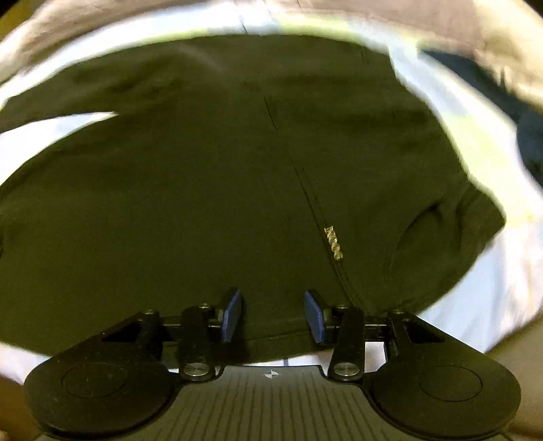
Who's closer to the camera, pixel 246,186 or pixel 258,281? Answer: pixel 258,281
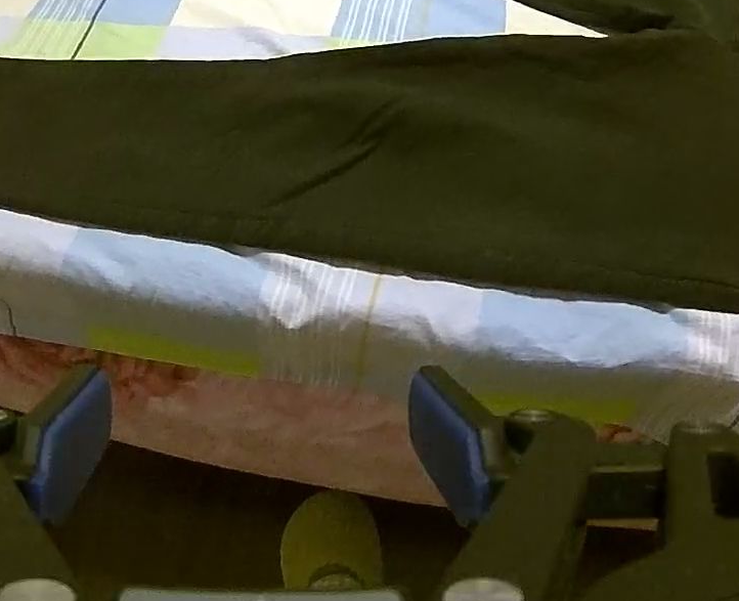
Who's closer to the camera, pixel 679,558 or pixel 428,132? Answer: pixel 679,558
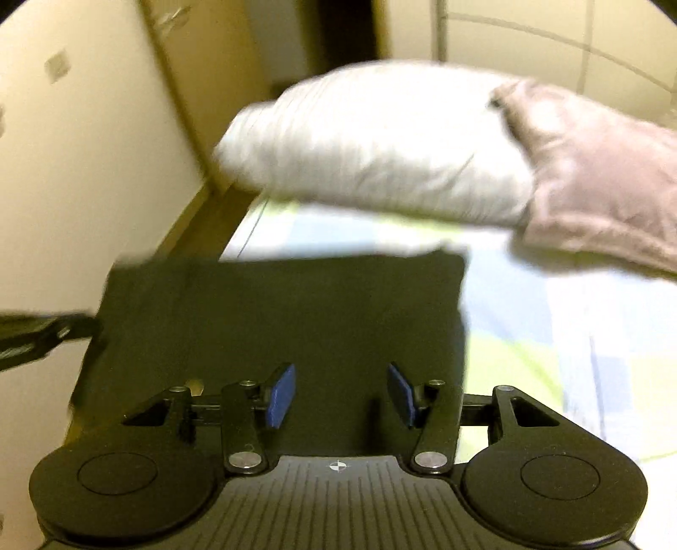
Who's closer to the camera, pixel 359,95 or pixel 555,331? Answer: pixel 555,331
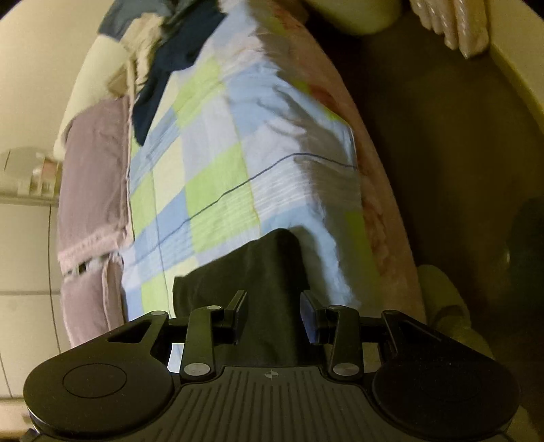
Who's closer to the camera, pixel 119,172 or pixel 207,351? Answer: pixel 207,351
